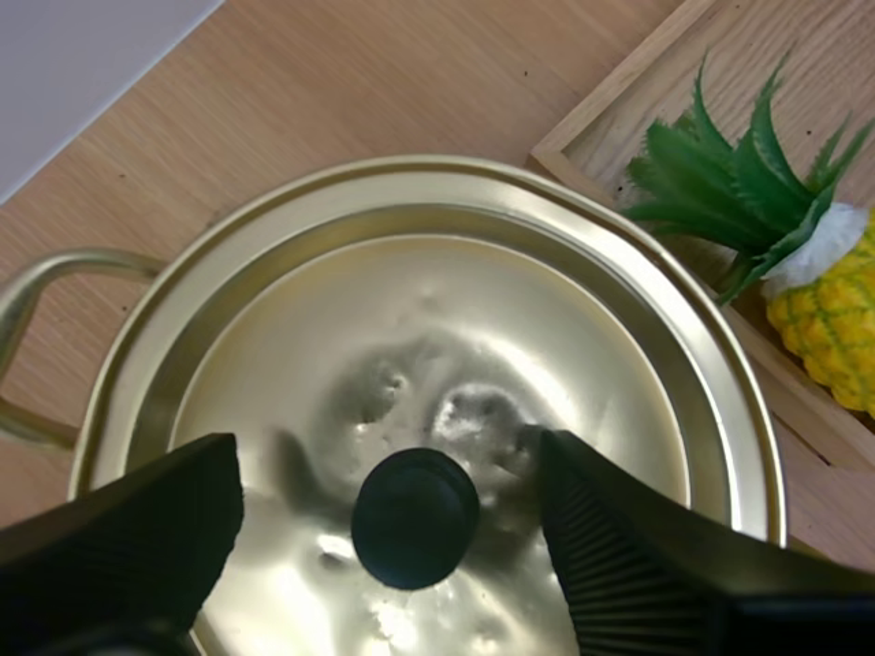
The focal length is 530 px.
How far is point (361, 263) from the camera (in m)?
0.137
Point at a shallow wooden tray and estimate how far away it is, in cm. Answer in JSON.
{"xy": [745, 34], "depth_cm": 21.0}
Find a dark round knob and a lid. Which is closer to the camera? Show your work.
Dark round knob: pixel (417, 504), depth ≈ 10.2 cm
Lid: pixel (387, 306), depth ≈ 13.5 cm
Comparison: 10.2 < 13.5
Answer: dark round knob
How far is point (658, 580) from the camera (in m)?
0.064
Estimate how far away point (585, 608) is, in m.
0.089
